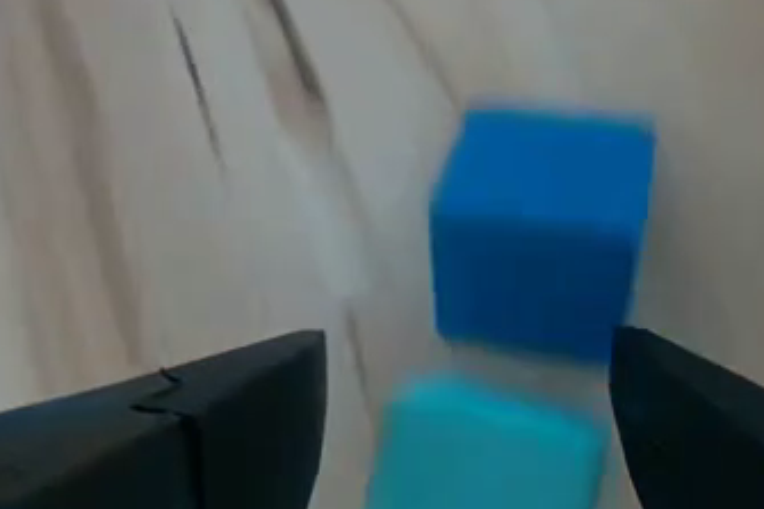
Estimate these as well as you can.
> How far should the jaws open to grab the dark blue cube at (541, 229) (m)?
0.030
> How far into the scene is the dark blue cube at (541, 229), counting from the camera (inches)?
4.1
